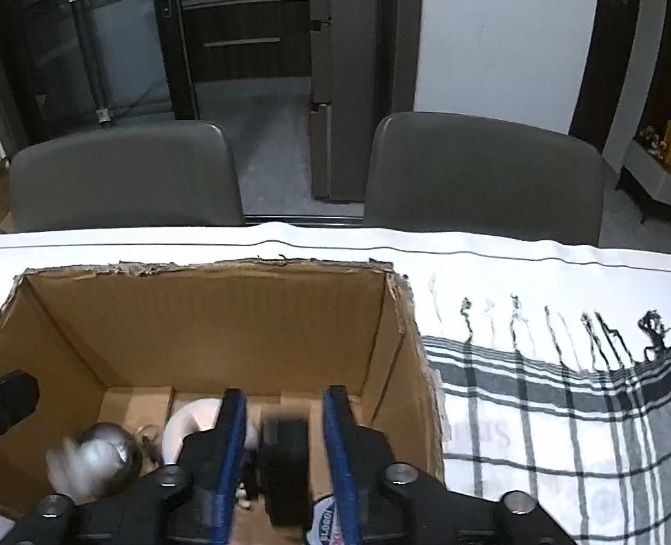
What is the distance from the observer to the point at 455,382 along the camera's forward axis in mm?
331

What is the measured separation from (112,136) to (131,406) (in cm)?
35.7

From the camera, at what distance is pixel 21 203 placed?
1.478 feet

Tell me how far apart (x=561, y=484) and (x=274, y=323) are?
0.894ft

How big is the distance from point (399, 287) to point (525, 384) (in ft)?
0.708

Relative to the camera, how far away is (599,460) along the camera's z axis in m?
0.272

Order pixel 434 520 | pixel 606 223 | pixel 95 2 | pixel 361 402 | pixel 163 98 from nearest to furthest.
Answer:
1. pixel 434 520
2. pixel 361 402
3. pixel 95 2
4. pixel 163 98
5. pixel 606 223

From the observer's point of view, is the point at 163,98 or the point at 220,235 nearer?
the point at 220,235

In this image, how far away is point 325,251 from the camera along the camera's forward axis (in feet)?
1.449

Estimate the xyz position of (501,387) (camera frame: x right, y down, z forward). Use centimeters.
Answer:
(15.3, 10.0, 32.8)

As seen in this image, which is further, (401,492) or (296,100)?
(296,100)

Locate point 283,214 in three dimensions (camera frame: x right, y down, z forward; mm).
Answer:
(-222, -250, 1697)

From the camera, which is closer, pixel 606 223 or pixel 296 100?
pixel 606 223

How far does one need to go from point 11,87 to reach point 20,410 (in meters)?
1.684

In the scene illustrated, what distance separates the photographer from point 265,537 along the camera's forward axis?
22.5 cm

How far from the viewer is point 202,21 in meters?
2.521

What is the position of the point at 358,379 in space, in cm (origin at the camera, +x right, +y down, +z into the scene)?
(1.8, 7.9, 28.8)

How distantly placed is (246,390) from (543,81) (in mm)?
1313

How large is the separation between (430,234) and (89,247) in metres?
0.429

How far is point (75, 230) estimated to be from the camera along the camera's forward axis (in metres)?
0.478

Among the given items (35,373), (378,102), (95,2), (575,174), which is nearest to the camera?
(35,373)

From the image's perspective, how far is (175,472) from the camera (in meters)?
0.071

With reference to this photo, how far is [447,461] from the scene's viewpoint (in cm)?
27.8
